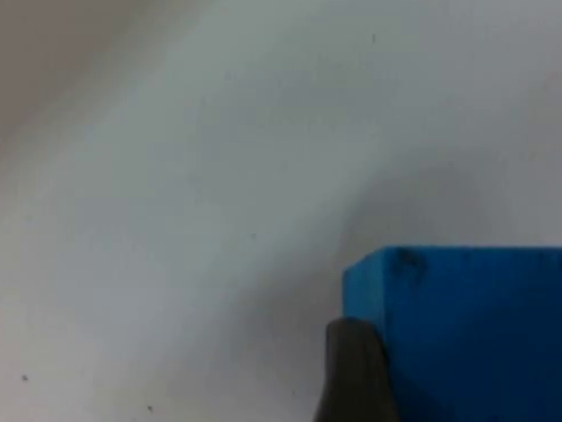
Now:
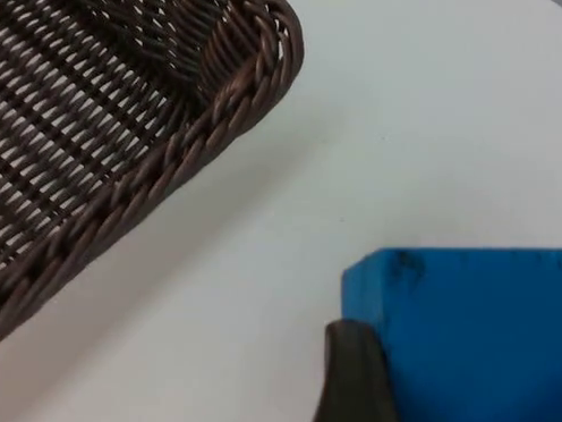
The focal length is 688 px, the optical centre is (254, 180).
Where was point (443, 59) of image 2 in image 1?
out of view
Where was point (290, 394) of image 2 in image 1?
out of view
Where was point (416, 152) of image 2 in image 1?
out of view
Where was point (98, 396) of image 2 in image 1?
out of view
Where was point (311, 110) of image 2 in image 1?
out of view
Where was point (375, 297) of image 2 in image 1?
on the gripper
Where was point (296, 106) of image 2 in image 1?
out of view
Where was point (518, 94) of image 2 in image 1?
out of view
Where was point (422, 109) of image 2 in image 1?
out of view
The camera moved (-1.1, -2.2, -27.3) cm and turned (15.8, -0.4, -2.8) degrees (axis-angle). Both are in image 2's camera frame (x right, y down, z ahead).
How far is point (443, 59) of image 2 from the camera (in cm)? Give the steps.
Match in image 1: out of view, so can't triangulate
Depth ≈ 53.4 cm
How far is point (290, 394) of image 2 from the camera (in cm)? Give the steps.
Match in image 1: out of view, so can't triangulate
Depth ≈ 40.5 cm
